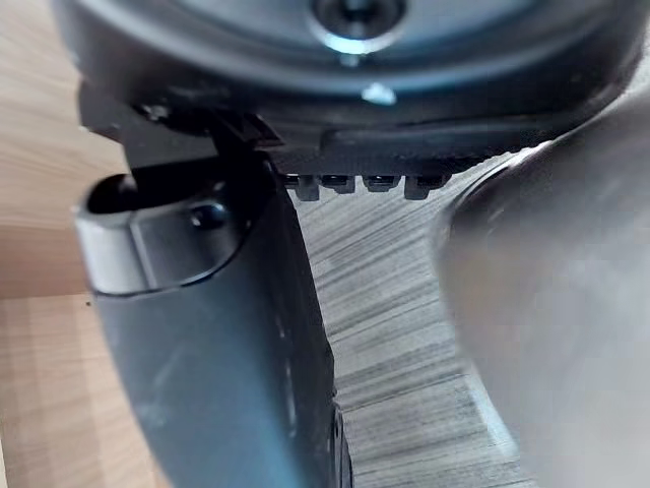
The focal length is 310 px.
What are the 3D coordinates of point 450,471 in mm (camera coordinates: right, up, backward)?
(225, -422, -581)

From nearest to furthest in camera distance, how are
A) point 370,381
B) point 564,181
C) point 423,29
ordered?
point 423,29, point 564,181, point 370,381

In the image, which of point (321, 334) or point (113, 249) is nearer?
point (113, 249)

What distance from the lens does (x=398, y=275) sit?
0.637 meters

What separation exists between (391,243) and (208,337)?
24.23 inches

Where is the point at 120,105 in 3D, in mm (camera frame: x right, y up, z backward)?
(-32, 22, -47)

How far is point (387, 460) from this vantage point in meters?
0.638

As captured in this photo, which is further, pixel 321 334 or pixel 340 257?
pixel 340 257

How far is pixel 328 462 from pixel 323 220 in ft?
2.185

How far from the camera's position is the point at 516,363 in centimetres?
4.6

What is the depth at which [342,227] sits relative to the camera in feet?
2.302

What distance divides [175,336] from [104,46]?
42mm

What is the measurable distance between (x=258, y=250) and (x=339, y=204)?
2.184 ft

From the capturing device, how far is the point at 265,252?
0.053 m

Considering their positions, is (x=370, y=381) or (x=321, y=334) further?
(x=370, y=381)

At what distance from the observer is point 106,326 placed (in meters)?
0.048

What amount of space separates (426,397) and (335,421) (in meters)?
0.598

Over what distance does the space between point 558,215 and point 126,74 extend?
80 millimetres

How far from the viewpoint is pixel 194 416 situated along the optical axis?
0.053m

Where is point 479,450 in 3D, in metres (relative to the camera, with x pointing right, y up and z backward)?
(0.270, -0.368, -0.559)

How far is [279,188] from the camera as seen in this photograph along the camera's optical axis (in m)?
0.062

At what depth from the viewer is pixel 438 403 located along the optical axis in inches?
23.38

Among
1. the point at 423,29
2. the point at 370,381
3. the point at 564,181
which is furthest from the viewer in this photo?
the point at 370,381
